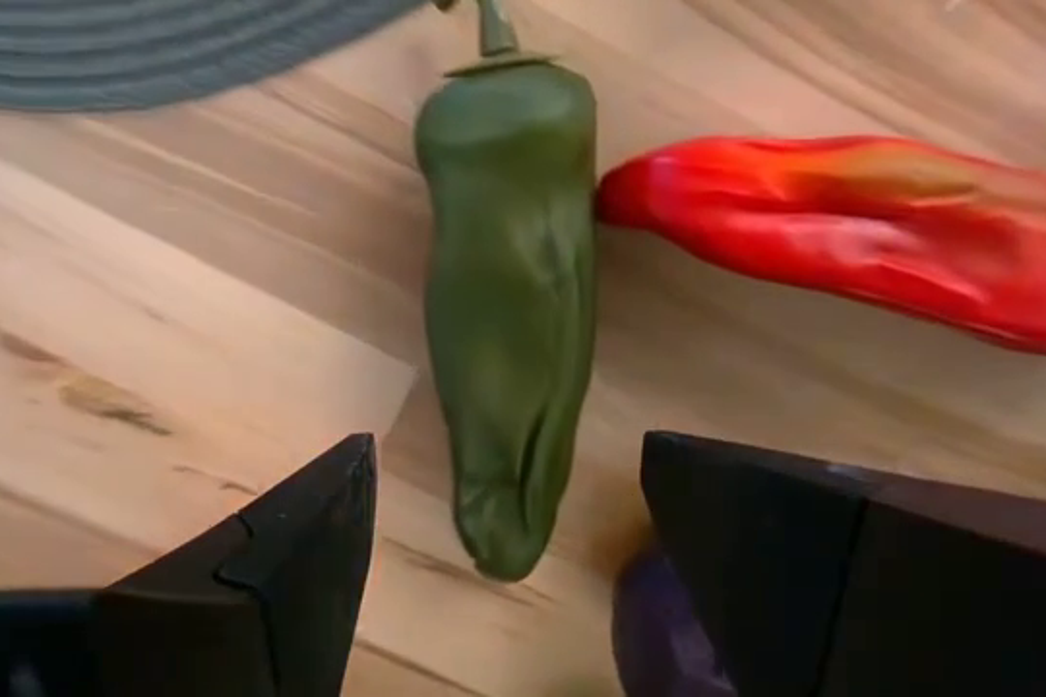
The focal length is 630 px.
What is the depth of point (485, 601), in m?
0.185
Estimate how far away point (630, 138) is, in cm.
14.4
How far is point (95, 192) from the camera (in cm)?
16.0
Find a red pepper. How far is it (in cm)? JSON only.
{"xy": [831, 204], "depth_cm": 11.8}
